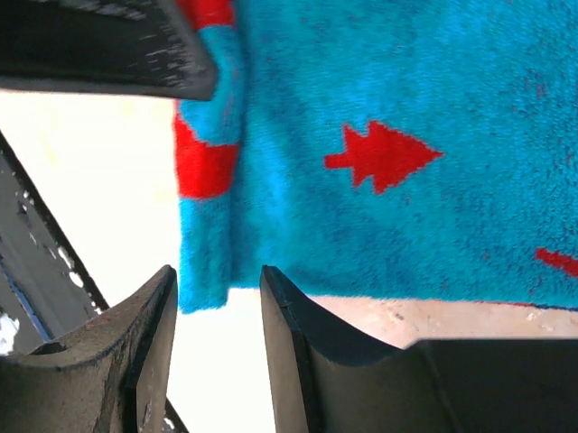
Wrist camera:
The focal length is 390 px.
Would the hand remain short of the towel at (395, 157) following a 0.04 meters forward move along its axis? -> No.
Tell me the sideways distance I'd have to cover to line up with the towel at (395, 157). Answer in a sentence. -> For the fingers to line up with the towel at (395, 157), the hand should shift 0.059 meters right.
